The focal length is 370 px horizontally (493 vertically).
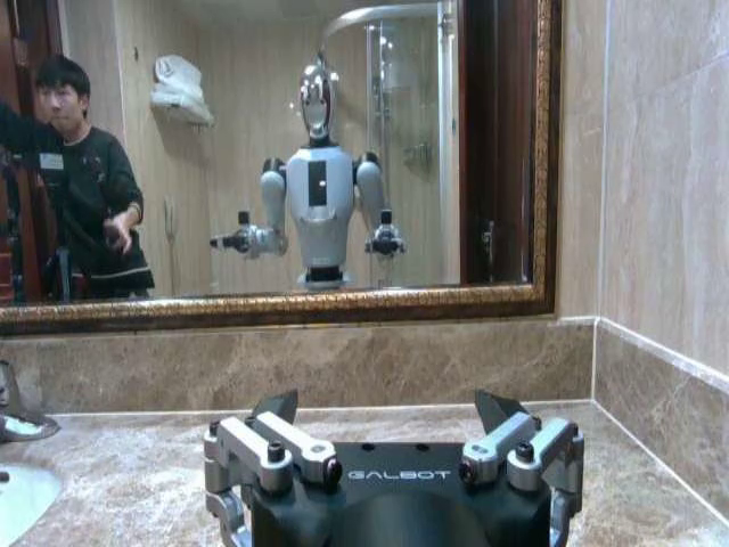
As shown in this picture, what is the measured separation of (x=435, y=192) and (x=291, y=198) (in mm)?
1677

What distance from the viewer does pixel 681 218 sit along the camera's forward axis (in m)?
0.516

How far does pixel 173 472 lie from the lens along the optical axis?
22.81 inches

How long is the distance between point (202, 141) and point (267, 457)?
10.844ft

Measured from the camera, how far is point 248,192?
3110mm

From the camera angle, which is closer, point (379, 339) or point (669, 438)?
point (669, 438)

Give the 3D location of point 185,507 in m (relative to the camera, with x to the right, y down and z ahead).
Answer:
(-0.251, 0.235, 0.505)

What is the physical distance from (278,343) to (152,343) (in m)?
0.262

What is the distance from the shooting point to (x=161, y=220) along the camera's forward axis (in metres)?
2.508

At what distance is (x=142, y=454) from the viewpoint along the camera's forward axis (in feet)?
2.067

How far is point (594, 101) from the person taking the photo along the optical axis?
68.4 cm

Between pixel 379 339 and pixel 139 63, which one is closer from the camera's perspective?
pixel 379 339

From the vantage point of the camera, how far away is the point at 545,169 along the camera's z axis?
68.4 centimetres

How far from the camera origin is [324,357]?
73.7cm

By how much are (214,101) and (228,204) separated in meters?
0.646

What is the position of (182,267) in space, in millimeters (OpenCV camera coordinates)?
(-1385, -76, 2764)

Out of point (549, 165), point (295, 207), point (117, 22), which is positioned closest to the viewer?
point (549, 165)
